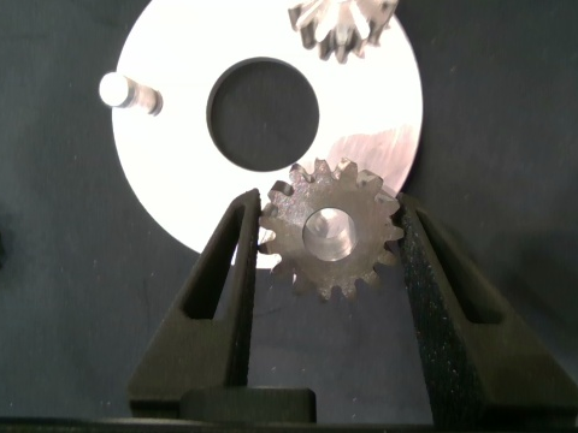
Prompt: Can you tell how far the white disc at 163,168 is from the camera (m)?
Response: 0.18 metres

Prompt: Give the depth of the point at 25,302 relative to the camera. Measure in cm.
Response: 20 centimetres

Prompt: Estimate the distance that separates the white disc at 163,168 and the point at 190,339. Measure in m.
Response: 0.12 metres

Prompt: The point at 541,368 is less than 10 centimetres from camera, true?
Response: Yes

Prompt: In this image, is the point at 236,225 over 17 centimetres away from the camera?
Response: No

